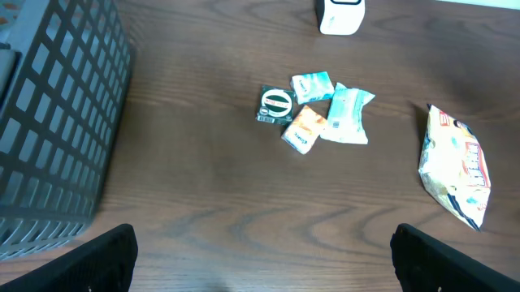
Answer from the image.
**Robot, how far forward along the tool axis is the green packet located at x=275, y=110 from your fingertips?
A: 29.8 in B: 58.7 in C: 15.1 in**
C

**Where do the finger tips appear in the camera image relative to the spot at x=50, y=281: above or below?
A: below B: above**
B

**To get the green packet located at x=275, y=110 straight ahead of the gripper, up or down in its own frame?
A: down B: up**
A

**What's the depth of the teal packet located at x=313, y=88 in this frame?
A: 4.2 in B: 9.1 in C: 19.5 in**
C

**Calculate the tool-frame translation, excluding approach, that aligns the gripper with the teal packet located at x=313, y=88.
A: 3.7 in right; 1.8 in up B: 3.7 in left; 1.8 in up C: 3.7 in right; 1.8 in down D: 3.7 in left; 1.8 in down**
C

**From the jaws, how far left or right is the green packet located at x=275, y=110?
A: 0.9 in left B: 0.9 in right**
B

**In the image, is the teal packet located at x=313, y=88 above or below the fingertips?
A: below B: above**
B

